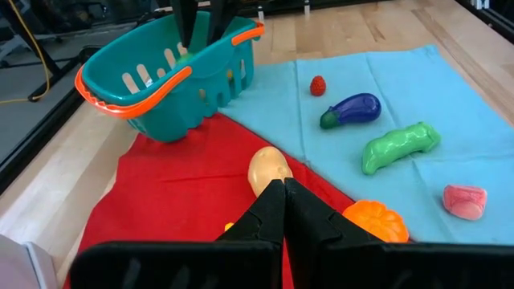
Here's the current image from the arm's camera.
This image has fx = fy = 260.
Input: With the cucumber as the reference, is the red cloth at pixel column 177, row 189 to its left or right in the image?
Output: Left
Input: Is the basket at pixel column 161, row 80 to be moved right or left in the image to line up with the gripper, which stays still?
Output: Right
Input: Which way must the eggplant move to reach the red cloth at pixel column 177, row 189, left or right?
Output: Left
